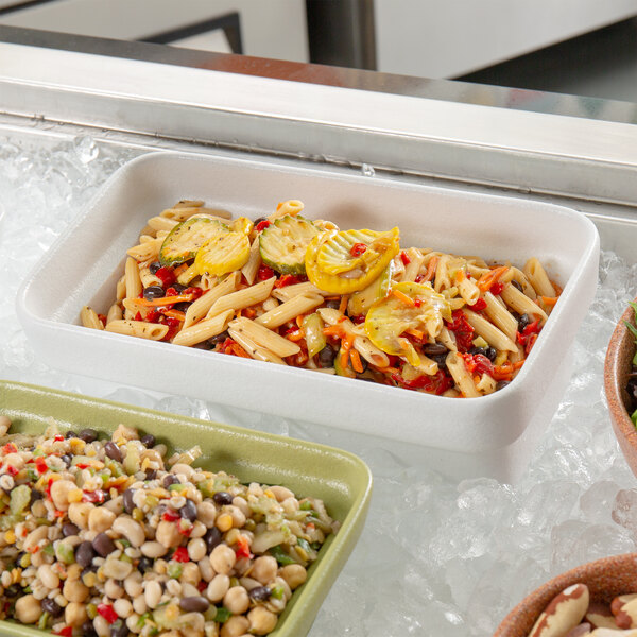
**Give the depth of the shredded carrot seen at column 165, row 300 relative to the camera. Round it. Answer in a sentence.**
It's 35in away.

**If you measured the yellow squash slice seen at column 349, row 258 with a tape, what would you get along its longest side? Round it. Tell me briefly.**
Somewhere around 2in.

